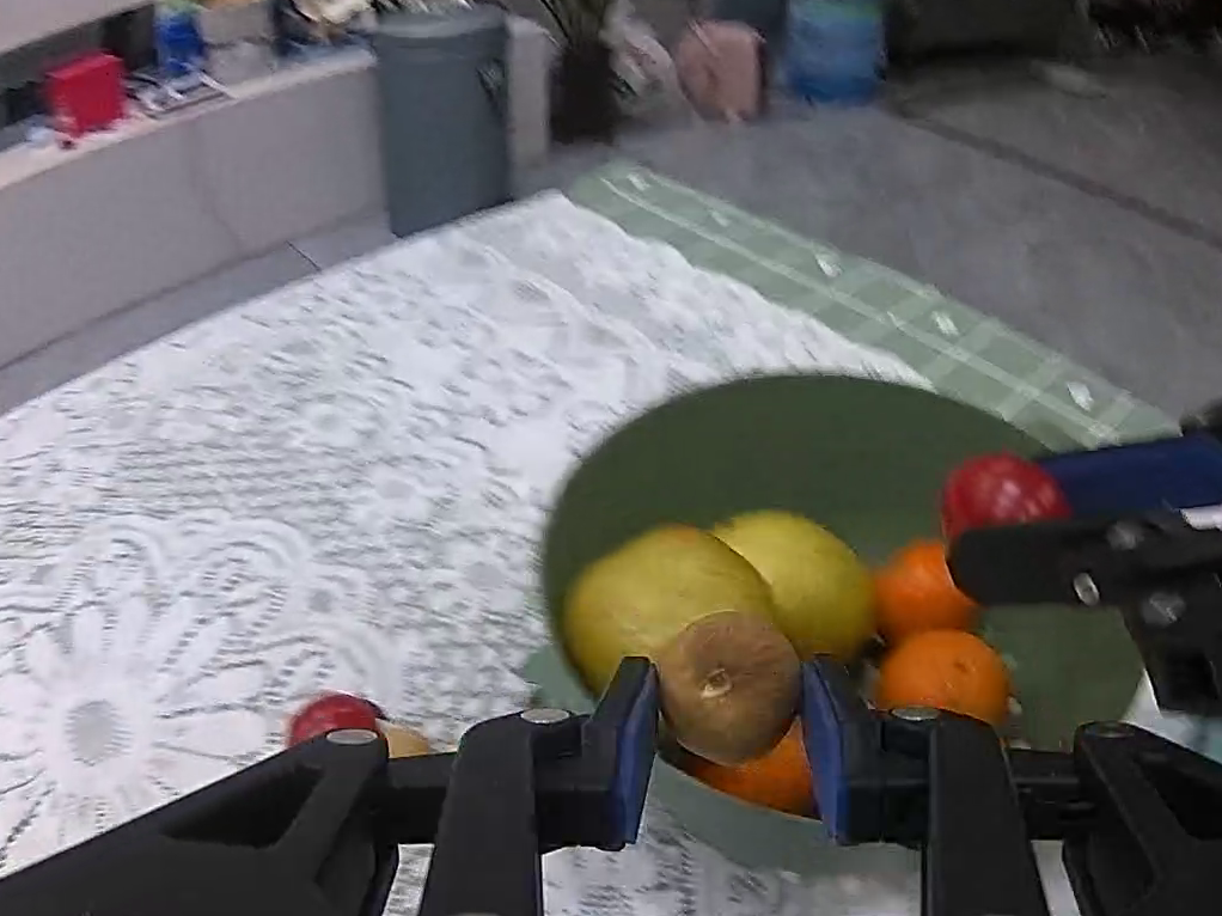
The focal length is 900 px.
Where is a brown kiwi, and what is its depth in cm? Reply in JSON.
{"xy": [731, 684], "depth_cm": 14.4}
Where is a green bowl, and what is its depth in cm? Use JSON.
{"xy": [818, 445], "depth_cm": 35.5}
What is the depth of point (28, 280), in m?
1.107
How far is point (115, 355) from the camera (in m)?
1.191
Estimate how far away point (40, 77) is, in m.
1.156
